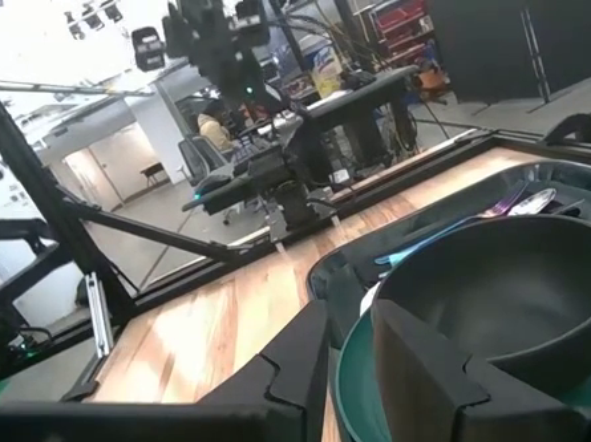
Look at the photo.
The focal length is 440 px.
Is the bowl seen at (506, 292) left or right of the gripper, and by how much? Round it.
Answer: Right: 14 centimeters.
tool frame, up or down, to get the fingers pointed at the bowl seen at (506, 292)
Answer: Down.
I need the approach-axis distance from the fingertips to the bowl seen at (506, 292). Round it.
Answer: ~20 centimeters.
